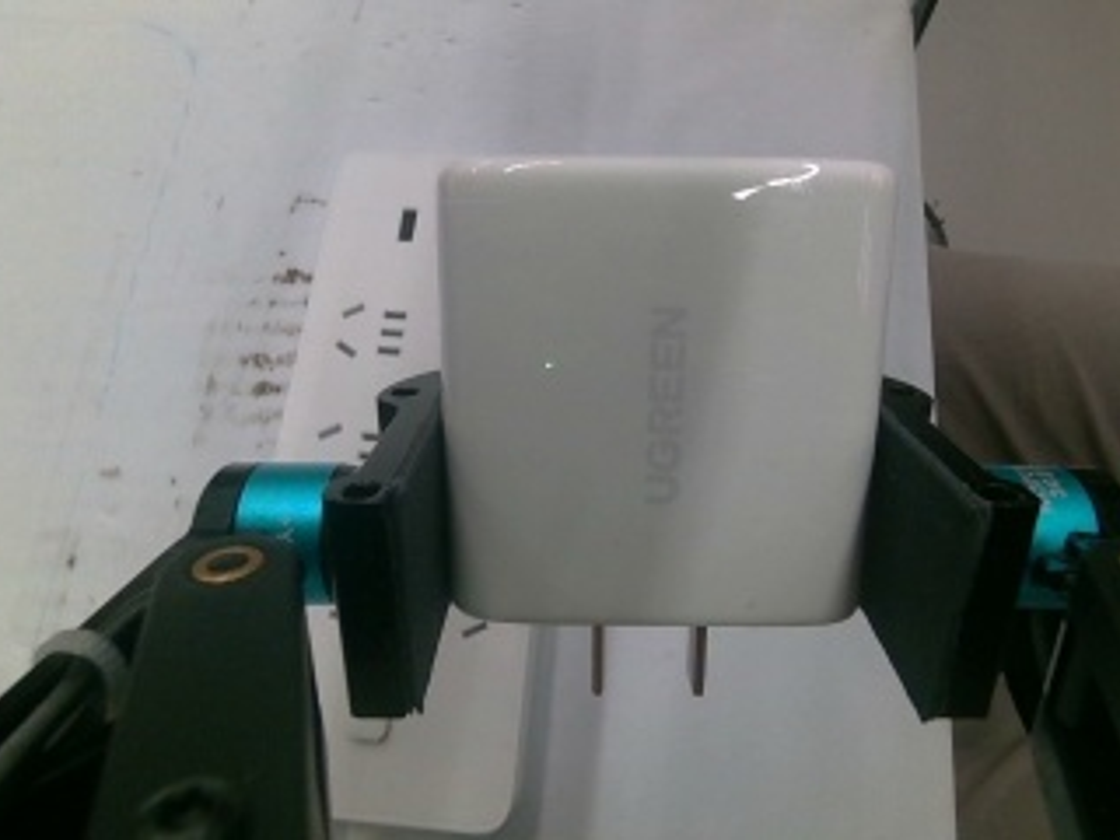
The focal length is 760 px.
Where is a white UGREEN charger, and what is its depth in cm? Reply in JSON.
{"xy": [663, 288], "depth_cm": 8.4}
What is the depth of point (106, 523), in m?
0.261
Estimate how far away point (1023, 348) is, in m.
0.409
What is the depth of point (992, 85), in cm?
115.5
